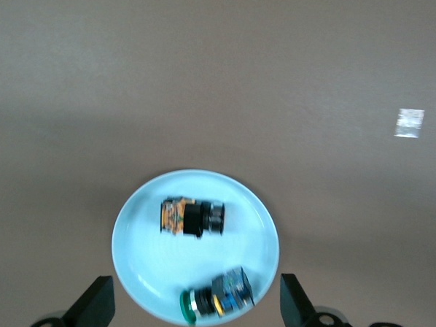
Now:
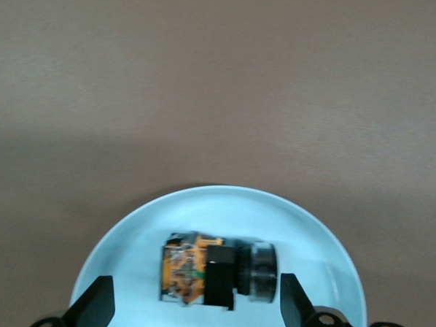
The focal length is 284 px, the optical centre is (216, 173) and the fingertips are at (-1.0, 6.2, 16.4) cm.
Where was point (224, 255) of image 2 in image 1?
[195, 209]
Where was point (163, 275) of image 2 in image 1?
[162, 219]
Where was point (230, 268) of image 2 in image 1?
[198, 216]
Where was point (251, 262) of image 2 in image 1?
[210, 213]
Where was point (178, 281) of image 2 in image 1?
[170, 222]
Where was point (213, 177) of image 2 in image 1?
[191, 164]
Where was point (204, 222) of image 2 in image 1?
[186, 190]
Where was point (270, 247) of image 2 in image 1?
[221, 205]
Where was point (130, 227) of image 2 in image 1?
[144, 192]
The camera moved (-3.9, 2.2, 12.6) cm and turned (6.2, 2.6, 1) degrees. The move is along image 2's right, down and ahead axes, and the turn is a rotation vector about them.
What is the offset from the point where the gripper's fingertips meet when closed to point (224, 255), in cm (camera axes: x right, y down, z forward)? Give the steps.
In image 1: (195, 209)
Lens distortion: small
With the camera's turn undone = (195, 209) rotated by (-6.2, -2.6, -1) degrees = (182, 242)
Shift in x = 182 - 224 = -42 px
Pixels from centre = 182 - 216 = -34 px
Depth = (focal length × move right - pixels from centre × move ahead) / shift = (284 × (-3.9) - (-34) × 12.6) / (-42) = (-1107.6 - (-428.4)) / (-42) = -679.2 / (-42) = 16.2 cm
Right of the camera = (x - centre x) × depth / focal length = (224 - 216) × 16.2 / 284 = 0.5 cm
Down from the camera = (y - centre y) × depth / focal length = (255 - 173) × 16.2 / 284 = 4.7 cm
Offset = (right, down, depth) - fingertips = (0.5, 4.7, 16.2) - (-1.0, 6.2, 16.4) = (1.5, -1.5, -0.2) cm
Between the fingers? maybe
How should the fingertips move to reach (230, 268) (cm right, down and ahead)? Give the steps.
In image 1: (198, 216)
Lens distortion: small
With the camera's turn undone = (198, 216) rotated by (-6.2, -2.6, -1) degrees = (185, 249)
Shift in x = 185 - 230 = -45 px
Pixels from centre = 185 - 216 = -31 px
Depth = (focal length × move right - pixels from centre × move ahead) / shift = (284 × (-3.9) - (-31) × 12.6) / (-45) = (-1107.6 - (-390.6)) / (-45) = -717 / (-45) = 15.9 cm
Right of the camera = (x - centre x) × depth / focal length = (230 - 216) × 15.9 / 284 = 0.8 cm
Down from the camera = (y - centre y) × depth / focal length = (268 - 173) × 15.9 / 284 = 5.3 cm
Offset = (right, down, depth) - fingertips = (0.8, 5.3, 15.9) - (-1.0, 6.2, 16.4) = (1.8, -0.9, -0.5) cm
Between the fingers? yes
